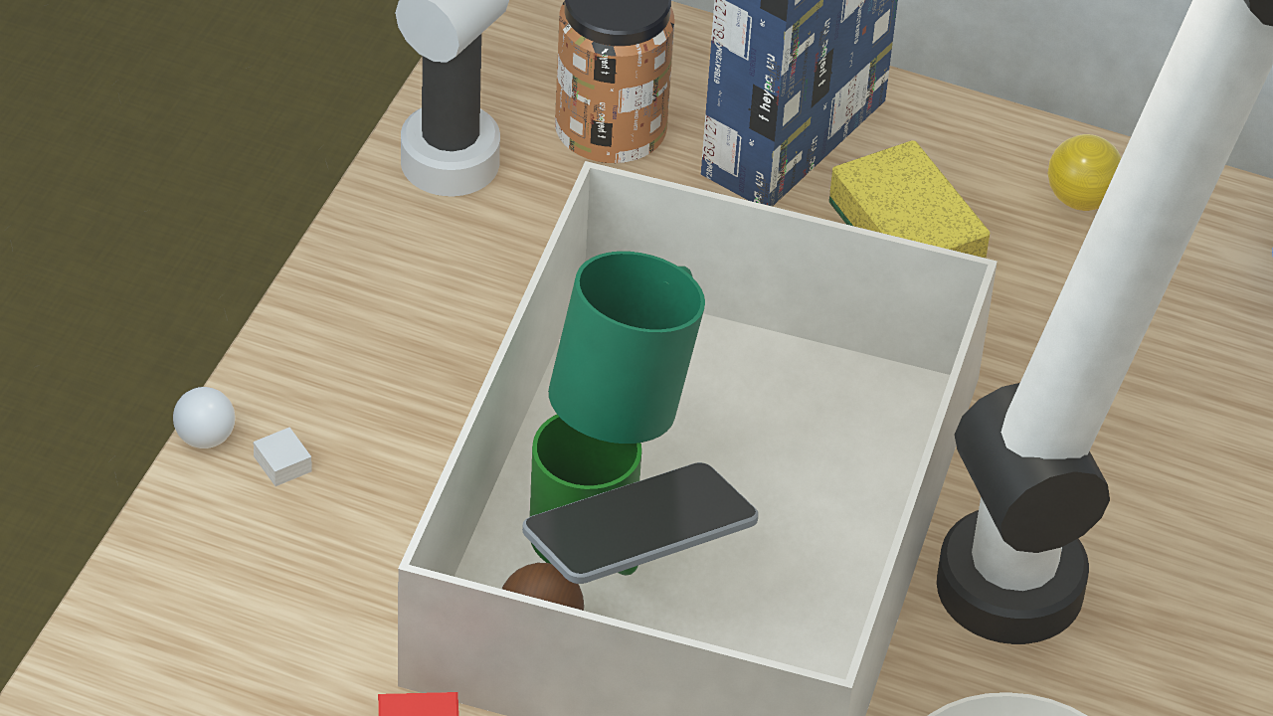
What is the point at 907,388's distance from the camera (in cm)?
276.2

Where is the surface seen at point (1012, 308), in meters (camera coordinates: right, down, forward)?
(0.275, -0.036, 2.826)

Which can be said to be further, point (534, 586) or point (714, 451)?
point (714, 451)

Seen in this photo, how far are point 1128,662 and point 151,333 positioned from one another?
4.877ft

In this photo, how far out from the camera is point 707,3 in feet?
10.809

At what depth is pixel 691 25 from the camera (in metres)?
3.025

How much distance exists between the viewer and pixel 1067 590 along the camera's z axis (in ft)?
8.519

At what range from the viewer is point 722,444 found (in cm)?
271.7

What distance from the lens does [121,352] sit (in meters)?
3.807

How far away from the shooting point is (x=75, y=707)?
2.534 m

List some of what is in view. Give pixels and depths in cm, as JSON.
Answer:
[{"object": "phone", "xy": [639, 522], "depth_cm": 254.2}]

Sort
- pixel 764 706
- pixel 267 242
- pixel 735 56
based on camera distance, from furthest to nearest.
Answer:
pixel 267 242 > pixel 735 56 > pixel 764 706

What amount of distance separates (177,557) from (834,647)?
17.69 inches

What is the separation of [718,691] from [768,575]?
0.188 metres

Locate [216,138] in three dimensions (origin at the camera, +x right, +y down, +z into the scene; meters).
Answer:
(-0.437, -0.228, 4.023)

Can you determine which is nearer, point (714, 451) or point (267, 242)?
point (714, 451)

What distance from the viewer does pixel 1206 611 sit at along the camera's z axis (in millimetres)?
2635

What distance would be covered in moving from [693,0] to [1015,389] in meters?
0.845
